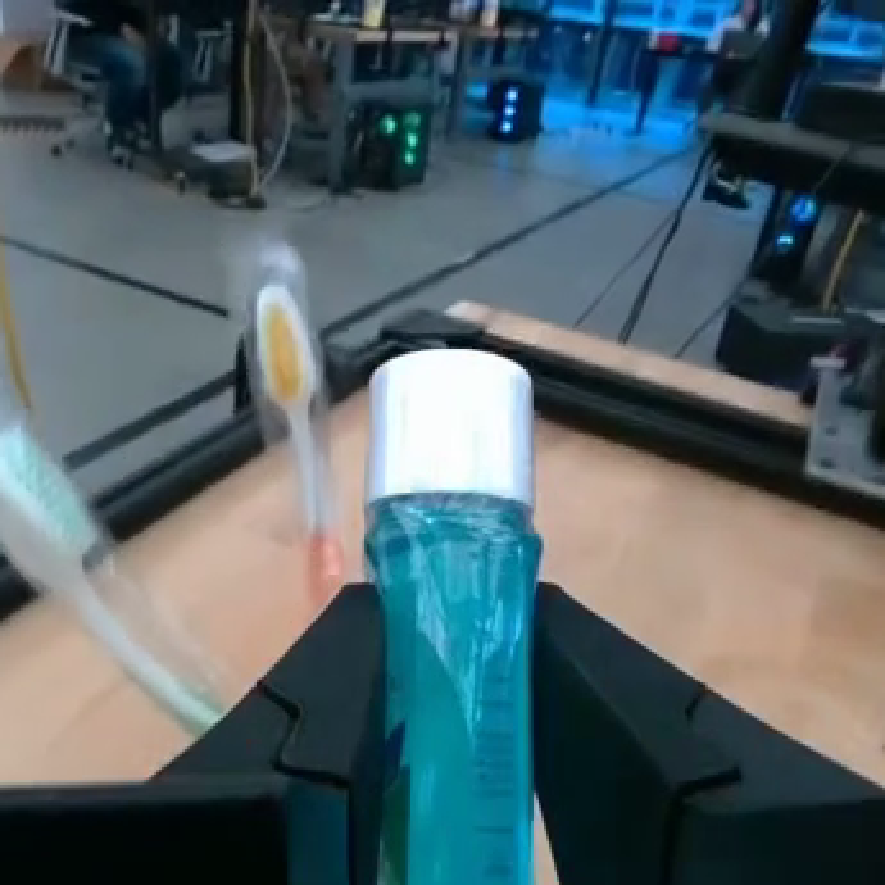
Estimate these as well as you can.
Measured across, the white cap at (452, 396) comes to 20 mm.
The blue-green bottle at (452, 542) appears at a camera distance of 95 mm.
